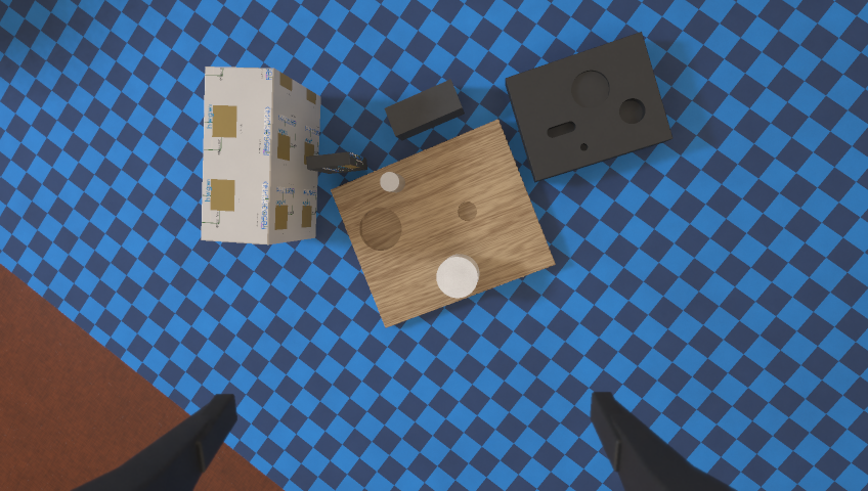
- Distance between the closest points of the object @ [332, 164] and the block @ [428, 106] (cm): 4
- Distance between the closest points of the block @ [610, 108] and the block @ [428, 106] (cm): 4
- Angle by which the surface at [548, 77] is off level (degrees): 0
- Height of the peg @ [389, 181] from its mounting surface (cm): 3
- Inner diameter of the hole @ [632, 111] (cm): 2
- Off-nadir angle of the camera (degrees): 8
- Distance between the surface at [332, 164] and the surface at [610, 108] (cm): 22
